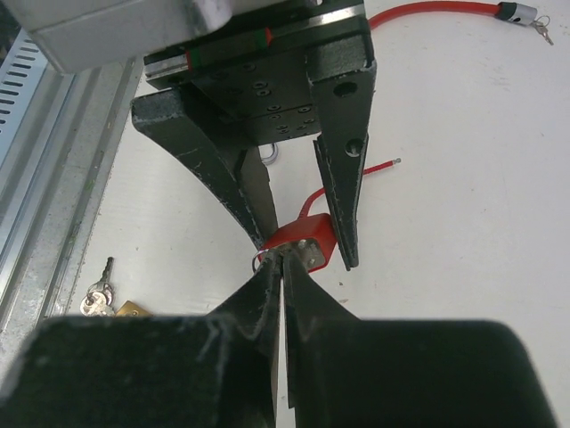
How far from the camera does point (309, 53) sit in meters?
0.108

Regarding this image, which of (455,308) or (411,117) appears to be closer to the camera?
(455,308)

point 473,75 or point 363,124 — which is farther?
point 473,75

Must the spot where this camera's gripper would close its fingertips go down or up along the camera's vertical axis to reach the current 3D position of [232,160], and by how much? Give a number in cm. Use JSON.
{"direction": "up", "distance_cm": 4.3}

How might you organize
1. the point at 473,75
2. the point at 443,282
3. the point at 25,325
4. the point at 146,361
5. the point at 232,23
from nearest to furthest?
the point at 146,361 → the point at 232,23 → the point at 25,325 → the point at 443,282 → the point at 473,75

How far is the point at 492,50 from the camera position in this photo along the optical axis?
522 millimetres

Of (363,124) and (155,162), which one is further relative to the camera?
(155,162)

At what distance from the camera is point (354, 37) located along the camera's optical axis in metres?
0.105

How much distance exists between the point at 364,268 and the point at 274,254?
0.230 metres

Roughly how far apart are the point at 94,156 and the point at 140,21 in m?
0.306

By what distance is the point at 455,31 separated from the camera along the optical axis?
0.518 meters

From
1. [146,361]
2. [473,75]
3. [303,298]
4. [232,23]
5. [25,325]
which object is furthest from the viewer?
[473,75]

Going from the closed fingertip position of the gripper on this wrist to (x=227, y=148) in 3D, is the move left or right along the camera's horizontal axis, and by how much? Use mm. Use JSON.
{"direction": "left", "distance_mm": 24}

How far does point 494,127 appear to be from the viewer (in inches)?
18.19

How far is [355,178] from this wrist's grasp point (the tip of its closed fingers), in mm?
46

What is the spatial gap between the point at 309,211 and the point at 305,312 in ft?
0.907

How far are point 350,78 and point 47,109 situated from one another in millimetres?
349

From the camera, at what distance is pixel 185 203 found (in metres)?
0.331

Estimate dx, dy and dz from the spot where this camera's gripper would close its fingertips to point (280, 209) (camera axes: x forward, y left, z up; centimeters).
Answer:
(20.1, 0.4, 2.5)

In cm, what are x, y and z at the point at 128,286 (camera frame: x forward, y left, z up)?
(29.4, 13.4, -6.0)

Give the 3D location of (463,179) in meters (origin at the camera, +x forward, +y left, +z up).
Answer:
(0.417, -0.215, 0.045)

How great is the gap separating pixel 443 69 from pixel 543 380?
39.7 cm

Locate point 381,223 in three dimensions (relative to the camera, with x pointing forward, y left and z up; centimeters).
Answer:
(37.0, -10.2, -0.7)

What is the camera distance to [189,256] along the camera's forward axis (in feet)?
1.030

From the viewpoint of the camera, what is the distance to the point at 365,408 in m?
0.030

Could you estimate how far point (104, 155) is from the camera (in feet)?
1.094

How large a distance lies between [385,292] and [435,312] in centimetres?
5.7
